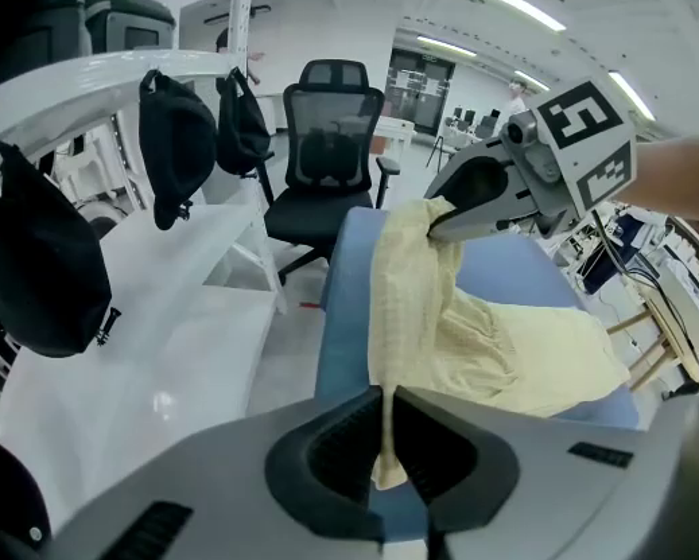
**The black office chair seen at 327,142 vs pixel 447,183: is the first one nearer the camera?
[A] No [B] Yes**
A

